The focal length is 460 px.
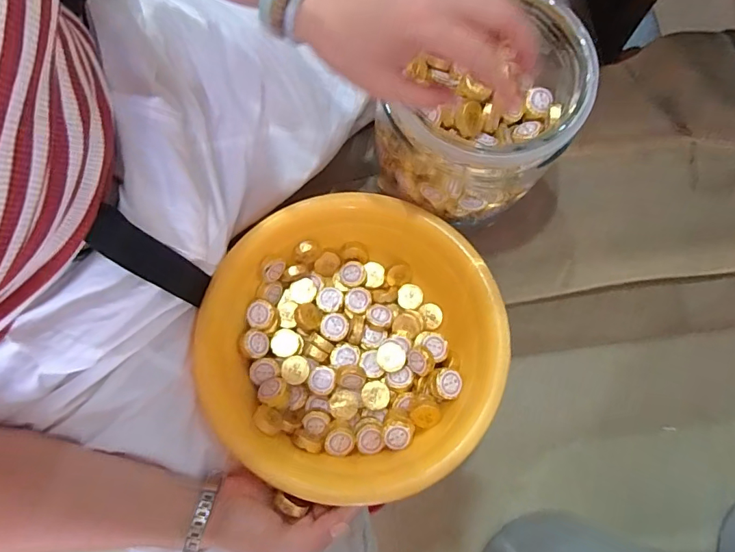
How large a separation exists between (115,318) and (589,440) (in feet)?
3.029

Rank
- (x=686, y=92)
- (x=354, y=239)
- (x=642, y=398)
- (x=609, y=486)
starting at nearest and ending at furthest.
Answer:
(x=354, y=239) < (x=686, y=92) < (x=609, y=486) < (x=642, y=398)

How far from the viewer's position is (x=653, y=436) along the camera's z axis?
95.7cm

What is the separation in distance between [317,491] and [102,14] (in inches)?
17.10

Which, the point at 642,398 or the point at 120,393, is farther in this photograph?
the point at 642,398

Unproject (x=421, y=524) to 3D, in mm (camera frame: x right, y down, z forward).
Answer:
(107, 492, 918)

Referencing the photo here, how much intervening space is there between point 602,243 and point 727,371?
70.6cm

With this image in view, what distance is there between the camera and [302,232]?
492 millimetres

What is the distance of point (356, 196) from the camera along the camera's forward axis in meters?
0.484

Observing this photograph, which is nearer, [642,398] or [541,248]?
[541,248]

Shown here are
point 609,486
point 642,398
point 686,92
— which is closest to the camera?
point 686,92

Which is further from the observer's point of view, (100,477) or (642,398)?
(642,398)

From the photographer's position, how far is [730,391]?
0.987 metres

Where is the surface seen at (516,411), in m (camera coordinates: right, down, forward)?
(0.305, 0.279, 0.948)

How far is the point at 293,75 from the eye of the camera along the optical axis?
46.8 centimetres

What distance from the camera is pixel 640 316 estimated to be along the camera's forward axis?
101.0 centimetres

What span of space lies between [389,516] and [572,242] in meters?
0.674

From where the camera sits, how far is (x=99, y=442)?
384mm

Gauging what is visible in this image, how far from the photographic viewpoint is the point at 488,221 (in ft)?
1.753

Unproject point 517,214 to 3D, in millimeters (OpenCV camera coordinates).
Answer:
(185, -77, 573)

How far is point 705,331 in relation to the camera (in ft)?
3.259

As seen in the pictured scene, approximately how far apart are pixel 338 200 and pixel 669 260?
405 mm

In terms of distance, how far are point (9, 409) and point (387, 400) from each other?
1.060 feet
